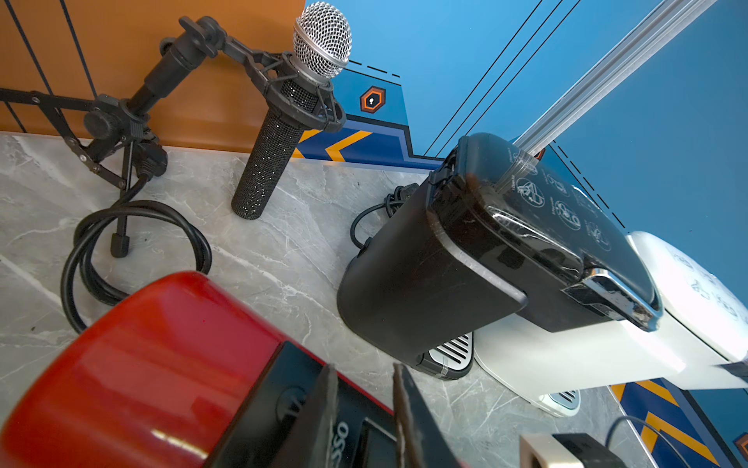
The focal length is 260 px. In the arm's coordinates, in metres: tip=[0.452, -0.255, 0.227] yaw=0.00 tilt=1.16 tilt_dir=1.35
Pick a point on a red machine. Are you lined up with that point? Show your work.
Red machine: pixel (183, 384)
Where the gripper would land if lowered vertically: (268, 415)
Gap right in the image ≈ -0.058 m
Gap up in the image ≈ -0.002 m
Image right, in the arm's axes = (cos(yaw), sin(yaw)) = (cos(0.00), sin(0.00)) = (1.000, 0.000)
Image up, in the arm's axes = (-sin(yaw), cos(yaw)) = (0.000, 1.000)
Move = gap right × image right + gap up × image up = -0.058 × (1.000, 0.000) + (-0.002) × (0.000, 1.000) = (-0.058, -0.002) m
Target = tip + move = (0.452, -0.255) + (-0.058, -0.002) = (0.394, -0.257) m
Length of the move = √((-0.058)² + (-0.002)²) = 0.058 m
Lined up (within 0.02 m)? 0.058 ≥ 0.02, so no
